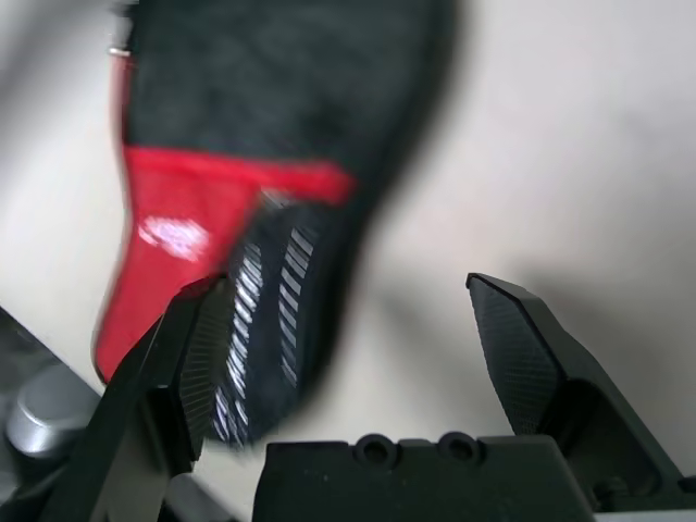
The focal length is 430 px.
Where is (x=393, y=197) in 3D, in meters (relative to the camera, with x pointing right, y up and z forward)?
(0.025, 0.031, 0.211)

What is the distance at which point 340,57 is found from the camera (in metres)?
0.200

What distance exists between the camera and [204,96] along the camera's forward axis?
0.206 m

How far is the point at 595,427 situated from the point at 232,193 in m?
0.157

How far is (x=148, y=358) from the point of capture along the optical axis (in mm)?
84

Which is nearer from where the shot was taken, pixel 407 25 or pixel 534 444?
pixel 534 444

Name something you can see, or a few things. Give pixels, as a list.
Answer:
- case (271, 140)

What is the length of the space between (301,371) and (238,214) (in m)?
0.080

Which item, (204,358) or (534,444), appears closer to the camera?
(534,444)

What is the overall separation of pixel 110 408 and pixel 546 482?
0.227ft

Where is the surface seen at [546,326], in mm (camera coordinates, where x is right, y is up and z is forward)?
(45, -15, 94)

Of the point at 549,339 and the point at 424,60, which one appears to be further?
the point at 424,60

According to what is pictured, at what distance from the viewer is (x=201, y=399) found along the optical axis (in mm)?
93

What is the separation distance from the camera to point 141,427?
2.95 inches

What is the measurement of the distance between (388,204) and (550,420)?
0.460ft

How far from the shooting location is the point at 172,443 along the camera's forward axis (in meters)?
0.084

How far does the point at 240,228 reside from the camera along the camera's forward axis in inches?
7.44

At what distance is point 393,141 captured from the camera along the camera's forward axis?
8.22 inches
